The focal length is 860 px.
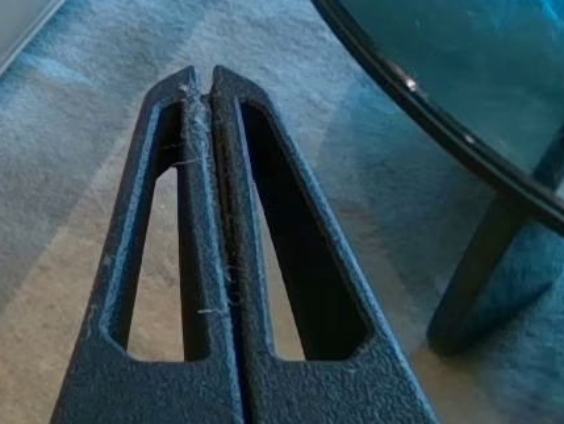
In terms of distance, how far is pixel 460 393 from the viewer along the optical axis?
0.91 metres

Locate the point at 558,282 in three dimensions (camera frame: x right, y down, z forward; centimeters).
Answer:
(30.2, 7.6, 102.1)

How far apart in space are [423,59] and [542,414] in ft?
1.58

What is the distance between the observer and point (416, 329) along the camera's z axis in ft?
3.12

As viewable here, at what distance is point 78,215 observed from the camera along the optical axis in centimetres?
96.3

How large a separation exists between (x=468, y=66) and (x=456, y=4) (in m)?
0.07

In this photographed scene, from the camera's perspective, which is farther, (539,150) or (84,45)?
(84,45)

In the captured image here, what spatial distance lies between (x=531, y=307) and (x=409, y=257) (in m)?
0.14

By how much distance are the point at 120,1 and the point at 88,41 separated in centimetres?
9.6

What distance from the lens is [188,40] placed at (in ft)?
3.87

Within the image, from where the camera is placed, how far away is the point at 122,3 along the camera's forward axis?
1.20m

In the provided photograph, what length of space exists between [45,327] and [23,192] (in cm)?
18.3

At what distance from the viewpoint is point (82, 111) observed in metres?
1.06

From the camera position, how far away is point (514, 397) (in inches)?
36.41

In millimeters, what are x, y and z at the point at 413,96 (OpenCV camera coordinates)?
(81, -73, 555)

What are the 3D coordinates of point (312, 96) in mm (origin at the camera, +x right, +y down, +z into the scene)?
(38, -153, 1147)

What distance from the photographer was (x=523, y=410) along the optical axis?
91.6 cm

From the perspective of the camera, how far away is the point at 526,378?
940 millimetres

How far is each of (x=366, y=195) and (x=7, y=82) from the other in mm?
480
